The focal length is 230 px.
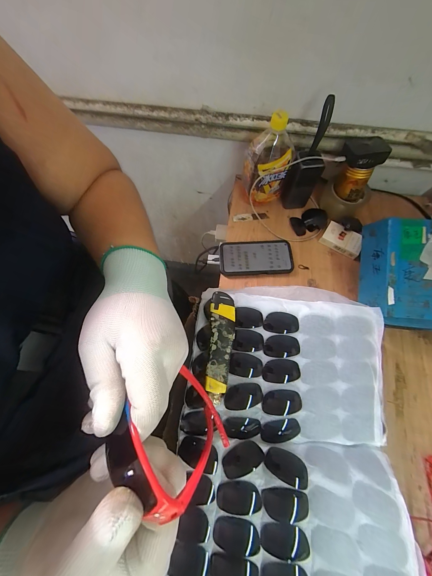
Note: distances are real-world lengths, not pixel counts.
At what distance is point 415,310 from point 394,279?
0.065 m

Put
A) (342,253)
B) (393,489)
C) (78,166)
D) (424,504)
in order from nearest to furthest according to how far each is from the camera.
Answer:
(78,166) < (393,489) < (424,504) < (342,253)

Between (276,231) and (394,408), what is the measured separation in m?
0.426

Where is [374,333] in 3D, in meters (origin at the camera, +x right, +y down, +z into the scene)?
(0.247, 0.069, 0.359)

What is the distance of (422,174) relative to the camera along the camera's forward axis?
571 mm

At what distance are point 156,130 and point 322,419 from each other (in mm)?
654

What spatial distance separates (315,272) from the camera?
20.76 inches

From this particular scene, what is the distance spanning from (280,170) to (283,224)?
131 mm

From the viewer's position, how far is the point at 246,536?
0.302 metres

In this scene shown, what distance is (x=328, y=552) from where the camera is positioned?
273mm

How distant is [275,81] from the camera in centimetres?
50.9

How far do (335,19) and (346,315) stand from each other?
0.409m

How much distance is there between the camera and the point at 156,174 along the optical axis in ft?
2.334

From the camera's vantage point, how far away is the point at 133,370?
5.99 inches

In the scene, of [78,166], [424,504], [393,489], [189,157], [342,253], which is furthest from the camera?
[189,157]

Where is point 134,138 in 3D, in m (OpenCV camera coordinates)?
(-0.205, -0.383, 0.585)

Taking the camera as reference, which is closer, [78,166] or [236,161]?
[78,166]

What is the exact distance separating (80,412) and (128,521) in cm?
19.3

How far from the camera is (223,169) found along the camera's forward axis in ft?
2.045

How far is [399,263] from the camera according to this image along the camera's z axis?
15.85 inches

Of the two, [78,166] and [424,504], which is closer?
[78,166]

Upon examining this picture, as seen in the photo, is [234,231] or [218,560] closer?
[218,560]

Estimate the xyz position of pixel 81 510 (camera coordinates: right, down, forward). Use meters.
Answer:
(-0.091, 0.150, 0.161)
